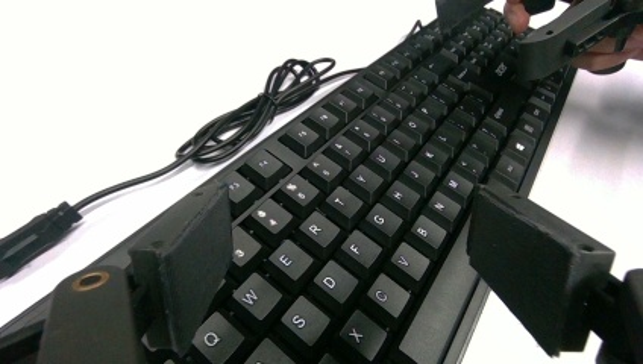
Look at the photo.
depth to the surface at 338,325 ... 12.4 centimetres.
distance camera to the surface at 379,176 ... 16.6 centimetres.
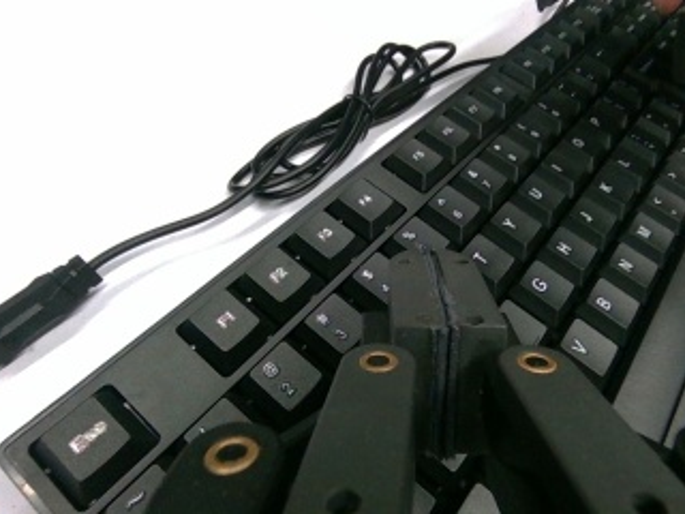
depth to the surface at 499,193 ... 15.8 centimetres.
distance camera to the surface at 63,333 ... 14.2 centimetres.
